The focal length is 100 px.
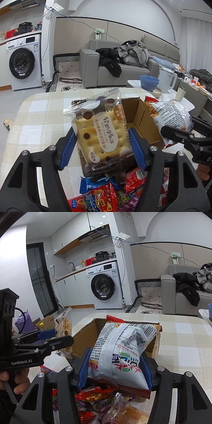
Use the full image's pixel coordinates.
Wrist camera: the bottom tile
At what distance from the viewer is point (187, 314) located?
1.352m

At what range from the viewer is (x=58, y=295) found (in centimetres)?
287.6

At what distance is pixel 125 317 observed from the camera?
1.949 feet

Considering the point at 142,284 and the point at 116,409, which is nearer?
the point at 116,409

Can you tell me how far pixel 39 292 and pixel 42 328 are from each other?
1552 millimetres

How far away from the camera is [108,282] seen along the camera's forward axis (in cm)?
197.8

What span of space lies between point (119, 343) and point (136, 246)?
2.786 metres

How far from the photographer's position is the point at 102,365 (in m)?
0.088

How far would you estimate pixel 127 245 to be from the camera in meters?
1.813

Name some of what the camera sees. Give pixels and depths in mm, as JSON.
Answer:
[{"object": "open brown cardboard box", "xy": [84, 336], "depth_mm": 316}, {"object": "puffy white crisp bag", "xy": [123, 347], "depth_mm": 89}]

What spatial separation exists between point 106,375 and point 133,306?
2087 millimetres

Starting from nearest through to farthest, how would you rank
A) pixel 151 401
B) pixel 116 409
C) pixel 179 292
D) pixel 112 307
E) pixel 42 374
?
1. pixel 42 374
2. pixel 116 409
3. pixel 151 401
4. pixel 179 292
5. pixel 112 307

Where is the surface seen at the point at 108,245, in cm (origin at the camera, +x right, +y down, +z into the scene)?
(1.6, -202.2, 224.0)

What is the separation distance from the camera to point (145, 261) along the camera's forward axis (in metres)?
2.098

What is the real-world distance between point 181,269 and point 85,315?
2.512m

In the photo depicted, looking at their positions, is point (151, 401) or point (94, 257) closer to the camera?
point (151, 401)

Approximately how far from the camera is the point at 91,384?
7.04 inches

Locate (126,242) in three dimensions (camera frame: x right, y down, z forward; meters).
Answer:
(0.427, -1.757, 1.808)
